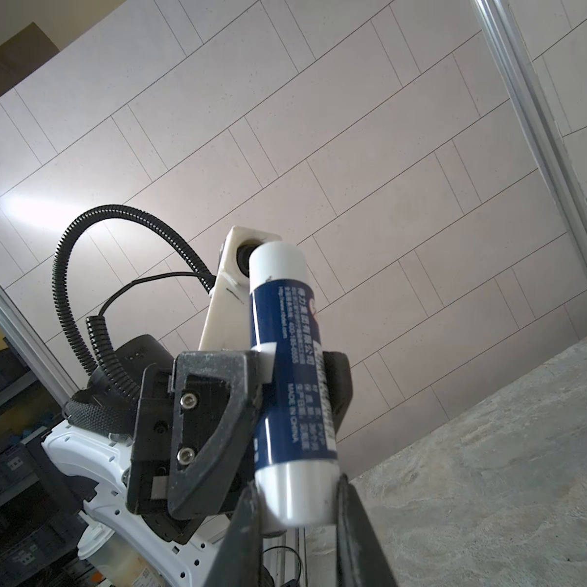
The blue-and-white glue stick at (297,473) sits 0.011 metres from the gripper's fingertips.
